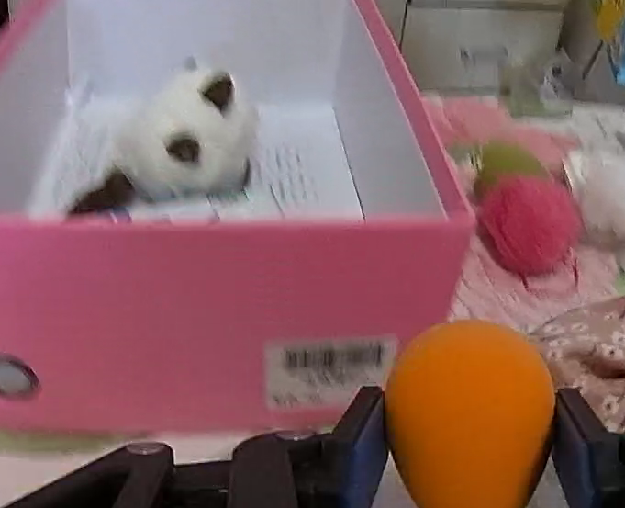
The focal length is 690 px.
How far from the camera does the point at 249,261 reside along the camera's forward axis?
0.716 ft

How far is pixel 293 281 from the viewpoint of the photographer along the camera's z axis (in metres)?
0.226

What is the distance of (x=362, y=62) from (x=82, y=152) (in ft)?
0.623

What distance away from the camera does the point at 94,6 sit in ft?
1.409

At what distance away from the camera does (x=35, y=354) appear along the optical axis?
9.36 inches

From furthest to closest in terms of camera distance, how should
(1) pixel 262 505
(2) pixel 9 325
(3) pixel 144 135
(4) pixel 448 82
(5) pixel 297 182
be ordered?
(4) pixel 448 82
(5) pixel 297 182
(3) pixel 144 135
(2) pixel 9 325
(1) pixel 262 505

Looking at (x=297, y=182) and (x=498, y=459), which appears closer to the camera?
(x=498, y=459)

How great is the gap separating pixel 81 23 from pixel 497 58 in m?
1.032

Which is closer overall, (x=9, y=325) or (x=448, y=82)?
(x=9, y=325)

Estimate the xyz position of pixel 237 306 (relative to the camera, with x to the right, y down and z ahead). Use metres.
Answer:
(-0.026, 0.017, 0.230)

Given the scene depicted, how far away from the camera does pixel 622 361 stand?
17.1 centimetres

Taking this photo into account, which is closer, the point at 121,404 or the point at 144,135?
the point at 121,404

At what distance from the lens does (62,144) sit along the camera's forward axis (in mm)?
432

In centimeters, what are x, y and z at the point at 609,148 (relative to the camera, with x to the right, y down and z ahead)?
(23.2, -8.5, 50.0)

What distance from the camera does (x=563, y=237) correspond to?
14.08 inches

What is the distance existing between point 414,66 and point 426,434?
1.209 meters

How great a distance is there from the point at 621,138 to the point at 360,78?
24.7 cm

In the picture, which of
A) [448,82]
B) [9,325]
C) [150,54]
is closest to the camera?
[9,325]

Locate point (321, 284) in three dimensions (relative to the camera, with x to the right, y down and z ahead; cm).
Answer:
(0.3, 1.0, 22.8)

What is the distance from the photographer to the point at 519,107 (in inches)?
21.20

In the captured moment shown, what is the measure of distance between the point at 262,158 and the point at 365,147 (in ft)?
0.272

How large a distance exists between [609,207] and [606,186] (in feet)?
0.041

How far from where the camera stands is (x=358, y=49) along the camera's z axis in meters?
0.412
